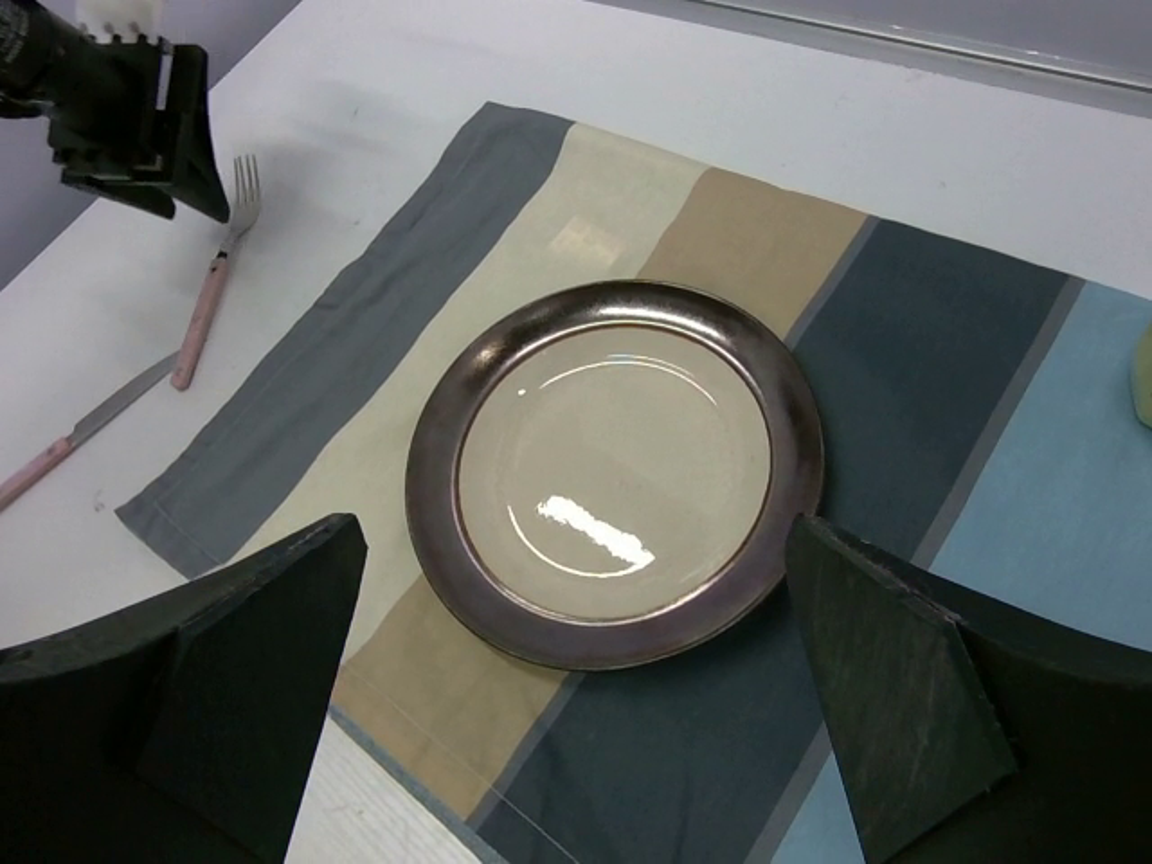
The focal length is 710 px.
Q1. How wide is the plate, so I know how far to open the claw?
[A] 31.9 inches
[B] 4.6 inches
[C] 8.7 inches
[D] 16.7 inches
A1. C

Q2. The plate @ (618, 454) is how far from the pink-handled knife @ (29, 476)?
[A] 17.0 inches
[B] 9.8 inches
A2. A

